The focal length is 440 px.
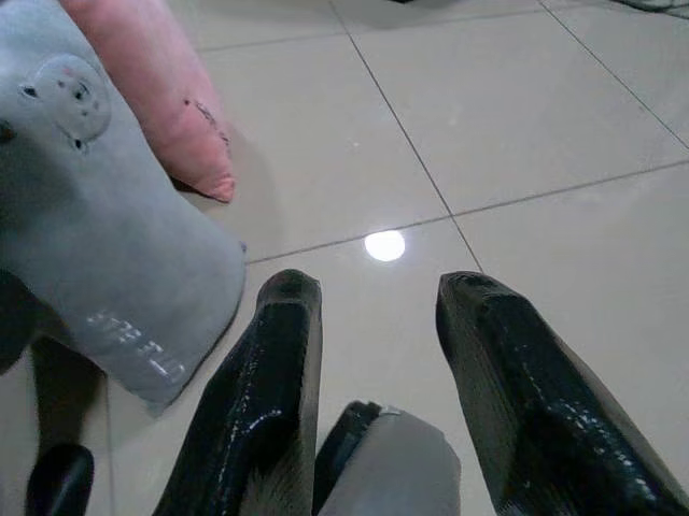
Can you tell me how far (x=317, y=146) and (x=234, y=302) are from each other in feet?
1.075

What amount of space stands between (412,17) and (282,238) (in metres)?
0.655

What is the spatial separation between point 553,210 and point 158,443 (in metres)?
0.698

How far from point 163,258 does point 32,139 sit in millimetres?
172

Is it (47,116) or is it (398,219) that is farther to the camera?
(398,219)

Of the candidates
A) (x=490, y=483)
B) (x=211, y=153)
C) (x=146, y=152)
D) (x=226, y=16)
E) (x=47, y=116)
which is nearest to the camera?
(x=490, y=483)

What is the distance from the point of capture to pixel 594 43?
3.239 feet

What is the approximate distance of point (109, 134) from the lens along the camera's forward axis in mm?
392

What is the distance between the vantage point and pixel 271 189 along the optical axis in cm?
72.1

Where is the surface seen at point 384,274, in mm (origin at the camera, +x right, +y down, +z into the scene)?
(61, 28, 658)

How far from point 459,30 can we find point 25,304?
0.972m

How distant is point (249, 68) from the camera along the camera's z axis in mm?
860

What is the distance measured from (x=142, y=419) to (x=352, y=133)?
22.15 inches

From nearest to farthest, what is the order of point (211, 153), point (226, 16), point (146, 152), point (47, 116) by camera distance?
point (47, 116) < point (146, 152) < point (211, 153) < point (226, 16)

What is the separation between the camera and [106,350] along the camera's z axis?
17.61 inches

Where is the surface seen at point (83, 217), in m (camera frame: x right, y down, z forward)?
(-0.222, -0.033, 0.371)

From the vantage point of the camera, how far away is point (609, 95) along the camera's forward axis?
89.6 centimetres

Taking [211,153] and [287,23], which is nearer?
[211,153]

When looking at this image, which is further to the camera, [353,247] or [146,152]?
[353,247]

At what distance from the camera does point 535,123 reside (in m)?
0.842

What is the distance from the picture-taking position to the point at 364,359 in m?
0.581

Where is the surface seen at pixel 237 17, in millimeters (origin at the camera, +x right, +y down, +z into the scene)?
(-232, -519, 946)

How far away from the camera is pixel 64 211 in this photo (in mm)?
356
